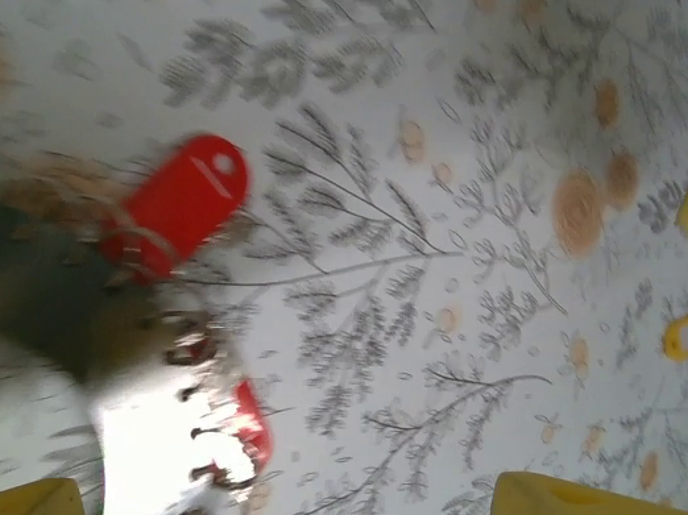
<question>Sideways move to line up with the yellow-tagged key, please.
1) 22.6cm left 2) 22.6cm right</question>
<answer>2</answer>
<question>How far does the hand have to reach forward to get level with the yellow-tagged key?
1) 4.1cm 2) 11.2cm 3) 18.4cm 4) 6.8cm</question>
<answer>3</answer>
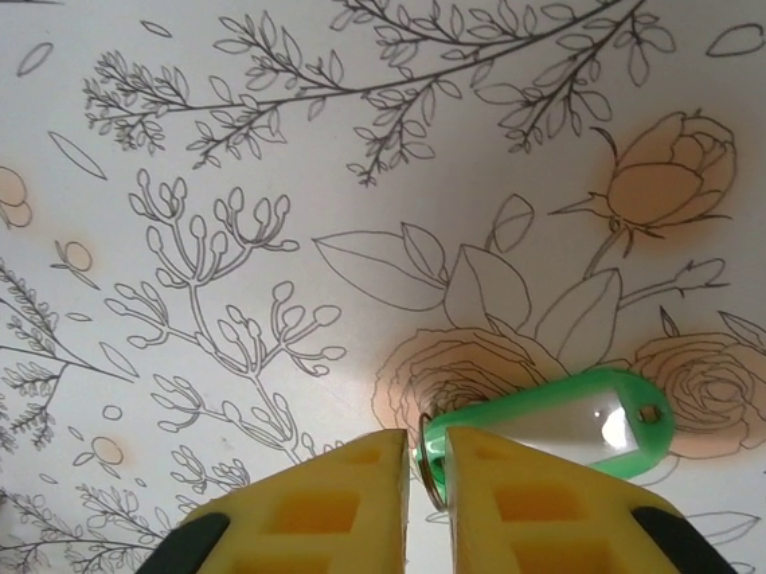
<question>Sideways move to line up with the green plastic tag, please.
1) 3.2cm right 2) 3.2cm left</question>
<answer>1</answer>
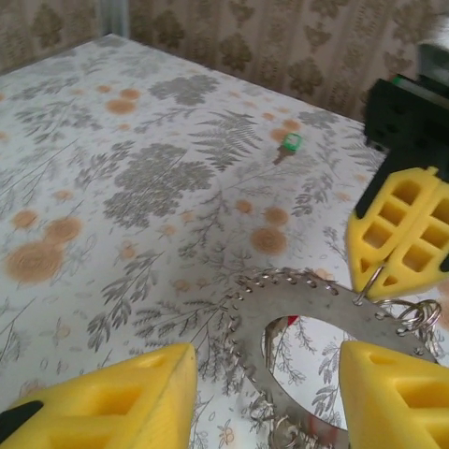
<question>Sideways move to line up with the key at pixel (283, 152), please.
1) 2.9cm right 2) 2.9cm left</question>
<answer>1</answer>
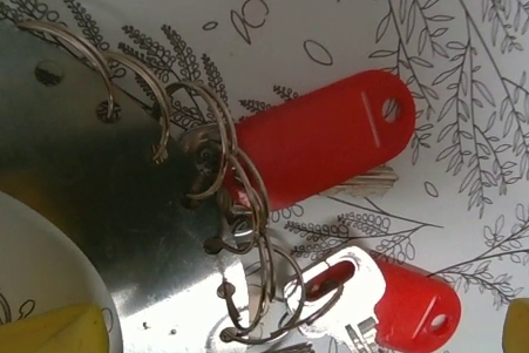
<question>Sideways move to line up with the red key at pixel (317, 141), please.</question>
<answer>0.3cm right</answer>
